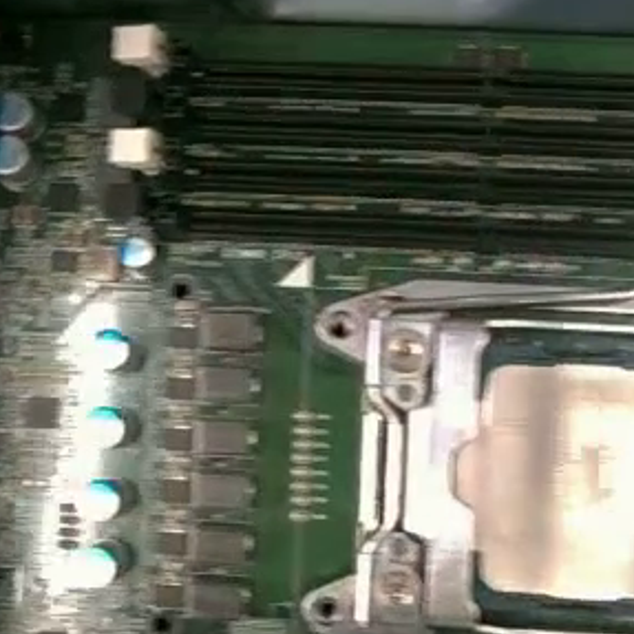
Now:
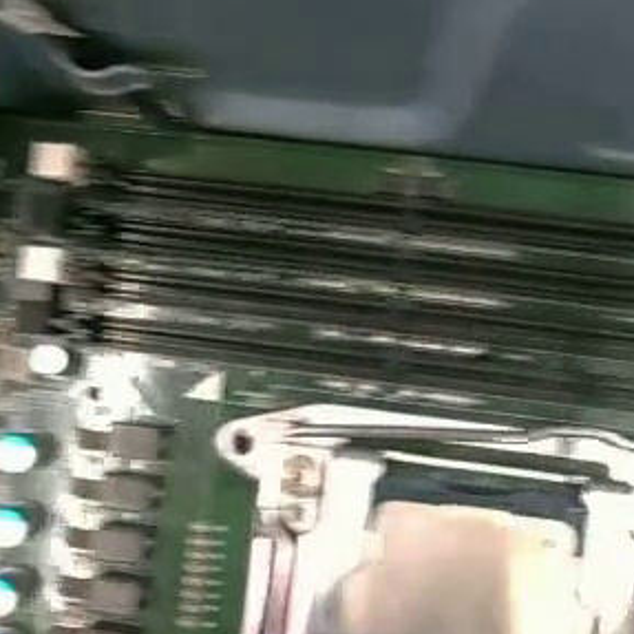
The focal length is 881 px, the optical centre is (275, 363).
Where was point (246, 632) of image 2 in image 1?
[363, 516]
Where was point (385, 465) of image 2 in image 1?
[489, 333]
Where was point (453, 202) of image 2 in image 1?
[530, 72]
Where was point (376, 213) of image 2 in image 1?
[454, 88]
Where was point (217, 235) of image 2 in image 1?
[296, 120]
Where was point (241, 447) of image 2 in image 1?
[339, 331]
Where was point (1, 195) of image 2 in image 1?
[71, 99]
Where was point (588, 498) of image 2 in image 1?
out of view
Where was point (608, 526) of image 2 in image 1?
out of view
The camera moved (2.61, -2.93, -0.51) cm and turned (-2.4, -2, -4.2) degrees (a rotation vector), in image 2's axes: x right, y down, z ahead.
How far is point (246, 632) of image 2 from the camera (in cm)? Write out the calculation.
Match in image 1: (363, 516)
Lens distortion: small
Corrected for the turn = (363, 516) rotated by (2.4, 2, 4.2) degrees = (383, 486)
Parallax in y = 486 − 632 = -146 px
Pixels from centre = 486 − 363 = 123 px
Depth = (focal length × move down − pixels from centre × move ahead) ÷ parallax = (881 × (-2.93) − 123 × (-0.51)) ÷ (-146) = (-2581.33 − (-62.73)) ÷ (-146) = -2518.6 ÷ (-146) = 17.3 cm
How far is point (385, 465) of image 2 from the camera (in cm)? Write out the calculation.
Match in image 1: (489, 333)
Lens distortion: small
Corrected for the turn = (489, 333) rotated by (2.4, 2, 4.2) degrees = (525, 313)
Parallax in y = 313 − 465 = -152 px
Pixels from centre = 313 − 363 = -50 px
Depth = (focal length × move down − pixels from centre × move ahead) ÷ parallax = (881 × (-2.93) − (-50) × (-0.51)) ÷ (-152) = (-2581.33 − 25.5) ÷ (-152) = -2606.83 ÷ (-152) = 17.2 cm
